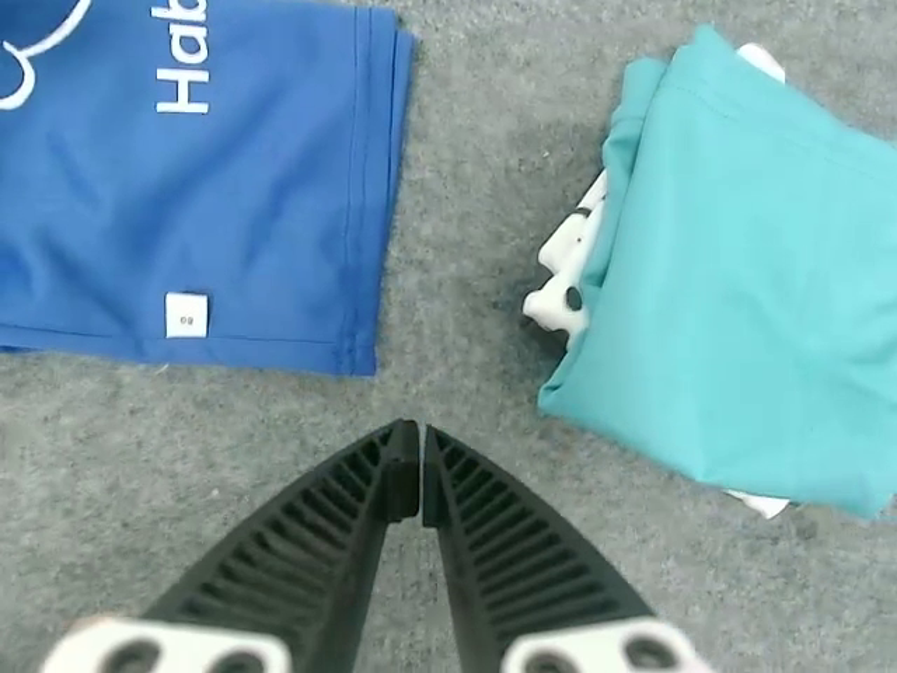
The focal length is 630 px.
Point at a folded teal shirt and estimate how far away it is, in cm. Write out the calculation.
Location: (744, 295)
Opposite edges: (707, 482), (807, 98)
Apparent span = √((807 - 707)² + (482 - 98)²) = 397 px
Physical span ≈ 15.9 cm
Depth = focal length · physical span / apparent span = 630 · 15.9 / 397 = 25.2 cm
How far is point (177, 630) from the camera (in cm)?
7.4
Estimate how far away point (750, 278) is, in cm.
24.9
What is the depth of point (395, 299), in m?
0.271
